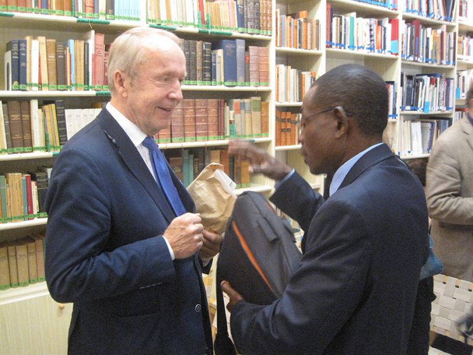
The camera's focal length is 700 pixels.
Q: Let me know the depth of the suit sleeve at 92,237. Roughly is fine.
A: about 1.7 m
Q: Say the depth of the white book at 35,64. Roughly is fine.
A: about 2.7 m
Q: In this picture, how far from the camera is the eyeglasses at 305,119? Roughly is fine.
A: about 1.7 m
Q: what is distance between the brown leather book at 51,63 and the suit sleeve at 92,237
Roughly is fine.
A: about 1.3 m
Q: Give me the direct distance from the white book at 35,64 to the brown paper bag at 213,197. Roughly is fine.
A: about 1.1 m
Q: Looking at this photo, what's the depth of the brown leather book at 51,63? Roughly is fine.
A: about 2.8 m
